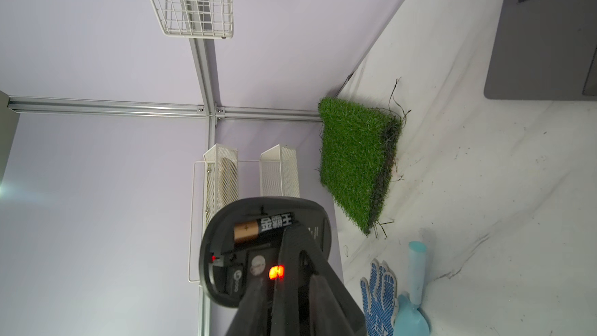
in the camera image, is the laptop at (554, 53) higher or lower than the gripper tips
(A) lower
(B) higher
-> B
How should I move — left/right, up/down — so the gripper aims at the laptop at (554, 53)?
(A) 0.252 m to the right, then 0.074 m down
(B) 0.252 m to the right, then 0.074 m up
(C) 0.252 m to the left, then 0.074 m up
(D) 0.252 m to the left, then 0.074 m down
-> B
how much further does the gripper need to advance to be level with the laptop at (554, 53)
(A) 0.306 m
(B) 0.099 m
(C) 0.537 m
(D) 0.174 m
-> D
